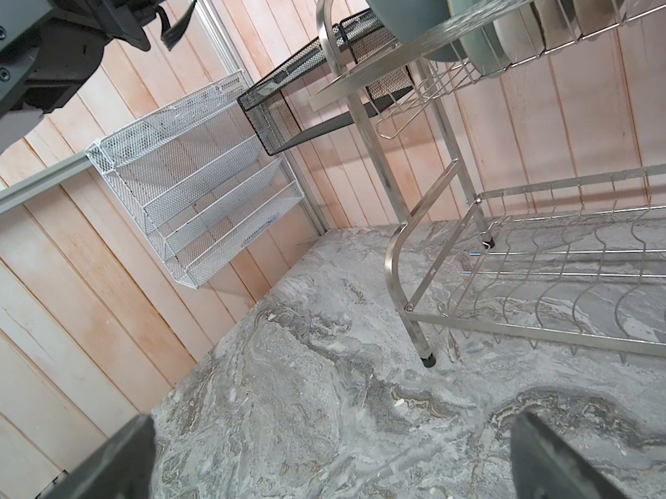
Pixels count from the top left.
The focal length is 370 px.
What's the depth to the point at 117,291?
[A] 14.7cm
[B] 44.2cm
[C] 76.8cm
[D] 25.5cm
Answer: C
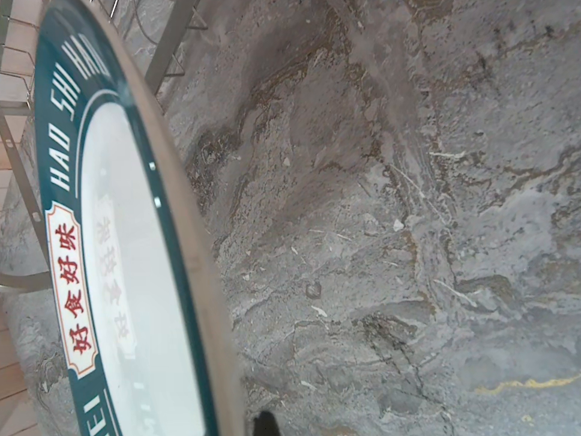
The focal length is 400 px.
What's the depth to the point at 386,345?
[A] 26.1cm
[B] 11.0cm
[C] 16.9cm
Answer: A
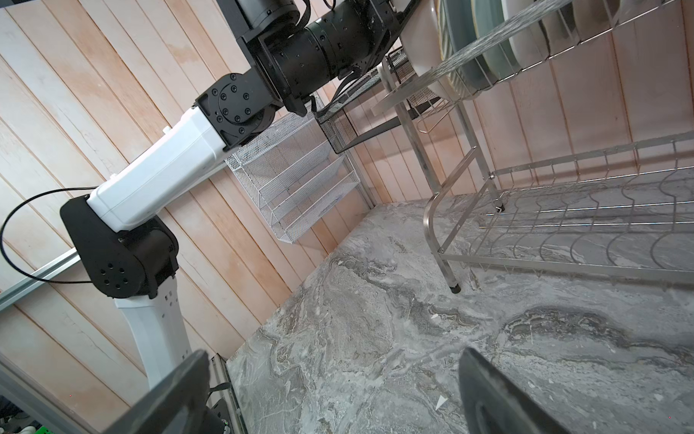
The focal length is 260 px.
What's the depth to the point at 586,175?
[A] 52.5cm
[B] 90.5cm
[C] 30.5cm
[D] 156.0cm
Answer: A
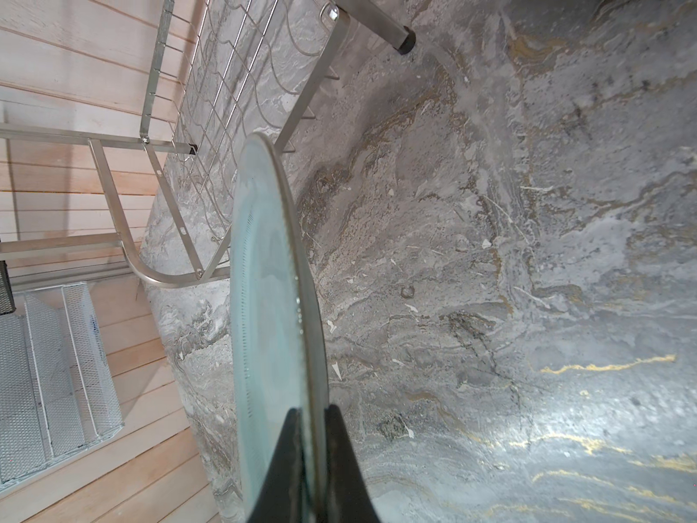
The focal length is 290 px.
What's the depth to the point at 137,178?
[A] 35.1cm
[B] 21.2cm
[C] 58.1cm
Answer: C
